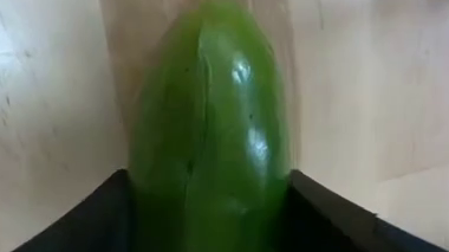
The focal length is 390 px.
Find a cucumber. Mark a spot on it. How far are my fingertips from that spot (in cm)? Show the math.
Where the fingertips would meet: at (214, 190), depth ≈ 10.9 cm
Cucumber: at (209, 157), depth ≈ 8.6 cm
Ahead = object depth - fingertip depth = 8.6 - 10.9 = -2.3 cm
Right of the fingertips ≈ -0.3 cm
Down from the fingertips ≈ -1.1 cm
Total distance = sqrt(ahead^2 + right^2 + down^2) = sqrt((-2.3)^2 + (-0.3)^2 + (-1.1)^2) = 2.6 cm
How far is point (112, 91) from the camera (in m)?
0.113
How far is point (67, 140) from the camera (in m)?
0.113
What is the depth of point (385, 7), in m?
0.129
